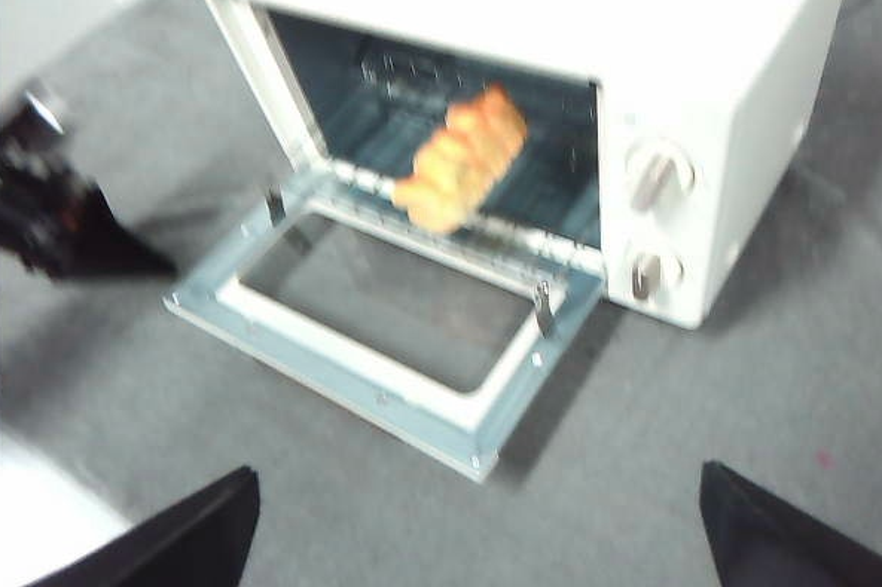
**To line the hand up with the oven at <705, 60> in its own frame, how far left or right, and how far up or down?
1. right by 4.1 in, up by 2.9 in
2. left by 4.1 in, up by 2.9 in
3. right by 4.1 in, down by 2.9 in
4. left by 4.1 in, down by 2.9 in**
1. right by 4.1 in, up by 2.9 in

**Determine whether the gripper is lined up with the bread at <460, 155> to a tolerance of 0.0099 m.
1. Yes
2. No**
2. No

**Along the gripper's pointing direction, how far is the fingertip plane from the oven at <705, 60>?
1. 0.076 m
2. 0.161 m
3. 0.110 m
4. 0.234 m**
4. 0.234 m

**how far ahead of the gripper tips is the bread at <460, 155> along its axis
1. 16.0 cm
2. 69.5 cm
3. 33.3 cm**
3. 33.3 cm

